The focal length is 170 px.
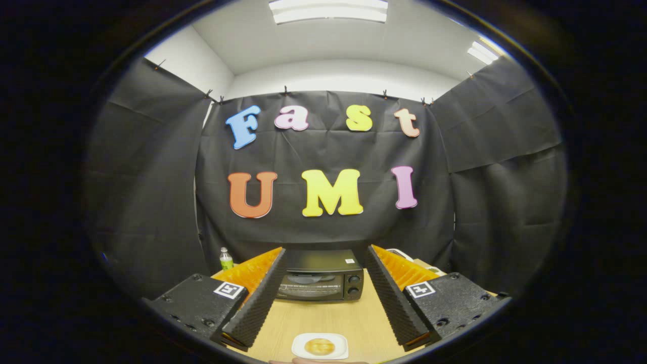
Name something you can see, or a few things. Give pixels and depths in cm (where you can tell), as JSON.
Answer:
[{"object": "black toaster oven", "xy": [321, 275], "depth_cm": 46.2}, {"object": "wooden table", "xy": [323, 316]}, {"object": "small white plate", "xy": [298, 349]}, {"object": "green label", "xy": [225, 259], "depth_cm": 55.9}]

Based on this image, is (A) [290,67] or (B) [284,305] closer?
(B) [284,305]

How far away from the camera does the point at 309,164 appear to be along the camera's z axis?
1.001m

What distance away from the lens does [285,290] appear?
459mm

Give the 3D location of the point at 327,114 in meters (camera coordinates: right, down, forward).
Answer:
(-0.002, -0.623, 1.091)

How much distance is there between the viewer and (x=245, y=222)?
0.855 metres

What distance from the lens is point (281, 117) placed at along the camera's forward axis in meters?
1.053

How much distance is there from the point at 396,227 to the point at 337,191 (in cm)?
44.6

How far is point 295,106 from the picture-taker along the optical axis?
42.54 inches

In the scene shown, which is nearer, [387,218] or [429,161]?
[387,218]

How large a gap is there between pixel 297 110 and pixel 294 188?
0.667 metres

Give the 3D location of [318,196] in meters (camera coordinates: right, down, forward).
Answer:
(-0.056, 0.053, 0.948)

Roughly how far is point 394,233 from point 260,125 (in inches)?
48.04

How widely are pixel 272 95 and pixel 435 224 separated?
5.480ft

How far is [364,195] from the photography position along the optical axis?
967 millimetres

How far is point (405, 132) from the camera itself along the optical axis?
108.6cm

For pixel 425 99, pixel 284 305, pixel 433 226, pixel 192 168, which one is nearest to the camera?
pixel 284 305

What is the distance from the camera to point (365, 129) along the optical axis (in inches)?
42.86
